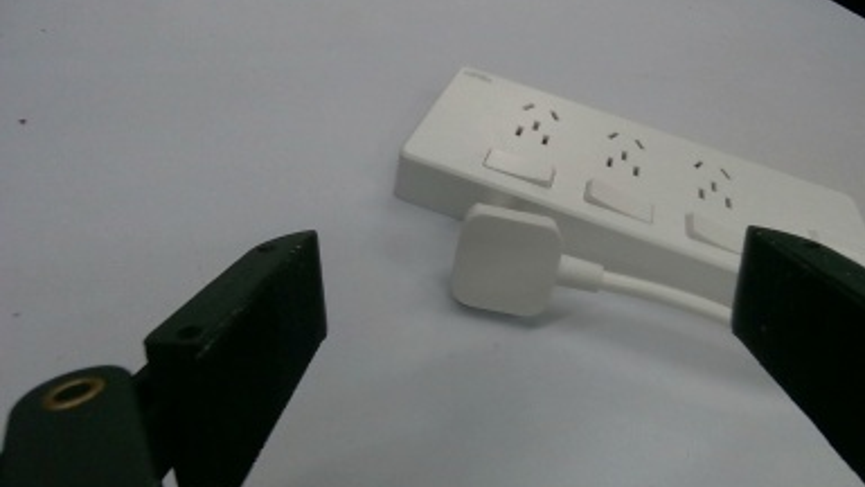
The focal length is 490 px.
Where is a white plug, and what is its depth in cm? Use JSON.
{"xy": [512, 264], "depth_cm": 17.1}
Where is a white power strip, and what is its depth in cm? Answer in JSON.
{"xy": [652, 199], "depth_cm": 21.1}
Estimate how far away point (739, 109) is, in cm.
34.6
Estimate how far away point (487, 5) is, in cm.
38.5
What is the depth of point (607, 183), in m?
0.21
